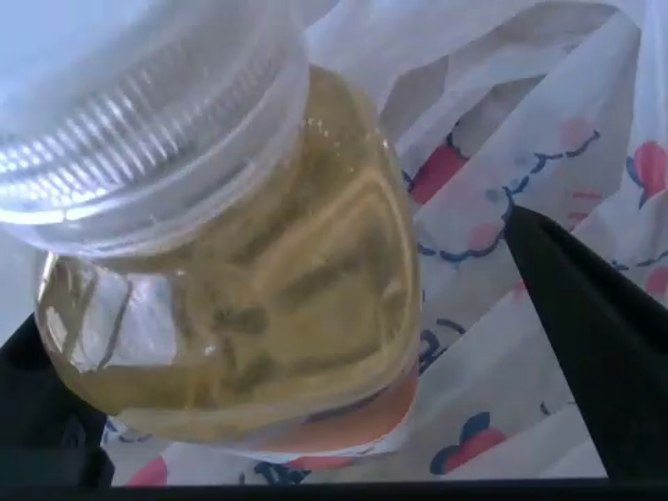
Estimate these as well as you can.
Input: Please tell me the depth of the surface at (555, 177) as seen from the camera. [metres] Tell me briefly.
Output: Close to 0.192m.
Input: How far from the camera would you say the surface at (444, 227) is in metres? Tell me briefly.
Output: Around 0.192m.
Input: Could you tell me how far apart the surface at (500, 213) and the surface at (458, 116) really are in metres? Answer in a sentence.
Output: It comes to 0.055m.
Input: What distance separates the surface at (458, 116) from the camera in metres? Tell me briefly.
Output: Depth: 0.216m.
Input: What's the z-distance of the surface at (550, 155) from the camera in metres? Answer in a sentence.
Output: It's roughly 0.194m from the lens.
